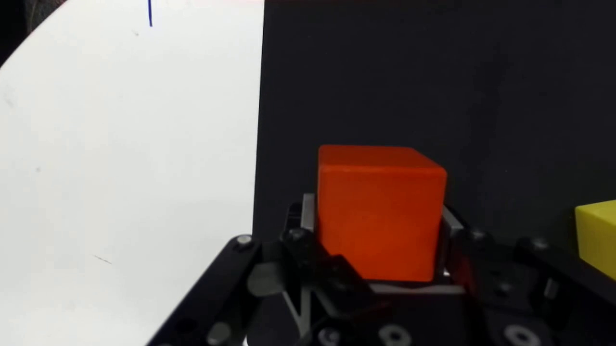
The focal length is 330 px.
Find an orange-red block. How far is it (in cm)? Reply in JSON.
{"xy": [381, 181], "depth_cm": 13.8}
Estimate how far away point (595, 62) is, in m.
0.264
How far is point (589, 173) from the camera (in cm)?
28.1
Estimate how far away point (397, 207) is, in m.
0.140
